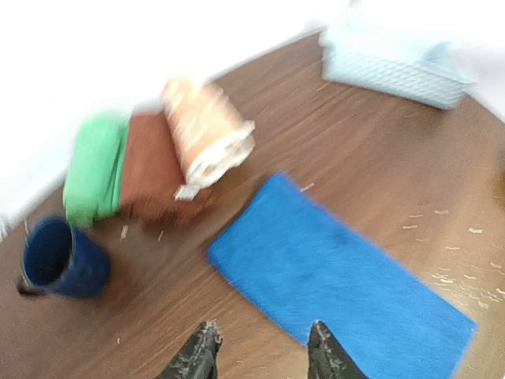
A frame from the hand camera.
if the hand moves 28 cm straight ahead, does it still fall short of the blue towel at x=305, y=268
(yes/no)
No
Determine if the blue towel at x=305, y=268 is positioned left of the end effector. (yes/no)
No
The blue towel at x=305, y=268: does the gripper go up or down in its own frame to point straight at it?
Down
